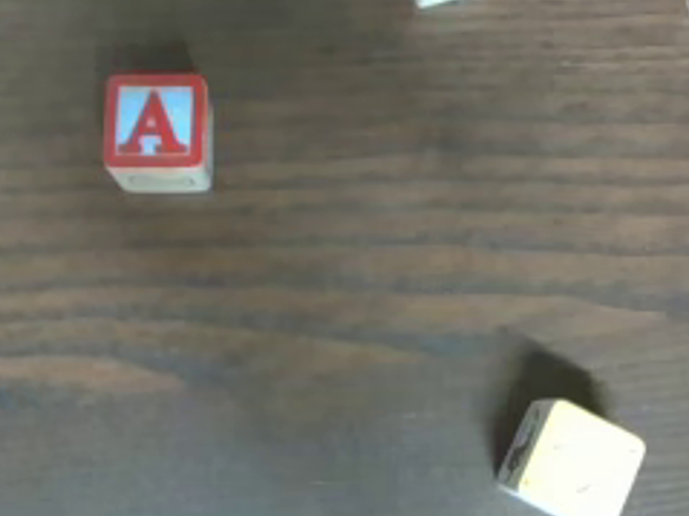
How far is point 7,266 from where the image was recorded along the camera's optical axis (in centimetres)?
30.7

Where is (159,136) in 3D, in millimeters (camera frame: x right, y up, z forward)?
(-56, 37, 285)

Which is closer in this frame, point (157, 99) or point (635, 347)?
point (157, 99)

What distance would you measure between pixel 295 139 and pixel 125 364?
9.2 cm

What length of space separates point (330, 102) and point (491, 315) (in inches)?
3.59

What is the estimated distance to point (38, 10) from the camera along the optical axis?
32.3 centimetres

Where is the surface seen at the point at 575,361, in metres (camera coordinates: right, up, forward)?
(0.077, -0.034, 0.311)

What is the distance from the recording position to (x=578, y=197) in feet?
1.053

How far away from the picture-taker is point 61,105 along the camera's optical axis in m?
0.317

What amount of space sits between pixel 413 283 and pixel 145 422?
0.316ft

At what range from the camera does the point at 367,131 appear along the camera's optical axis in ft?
1.053

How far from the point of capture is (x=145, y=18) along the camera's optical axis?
32.4cm

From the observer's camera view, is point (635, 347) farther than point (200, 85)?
Yes

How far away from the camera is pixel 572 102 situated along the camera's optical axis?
32.7cm

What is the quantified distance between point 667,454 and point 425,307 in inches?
3.64

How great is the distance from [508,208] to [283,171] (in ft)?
0.254

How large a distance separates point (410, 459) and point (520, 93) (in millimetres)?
131

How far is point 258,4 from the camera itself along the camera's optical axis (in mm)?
327

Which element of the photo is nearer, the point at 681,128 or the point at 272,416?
the point at 272,416

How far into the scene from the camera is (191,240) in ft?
1.022

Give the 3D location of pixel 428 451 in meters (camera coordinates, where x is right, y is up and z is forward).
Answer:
(0.027, -0.061, 0.304)
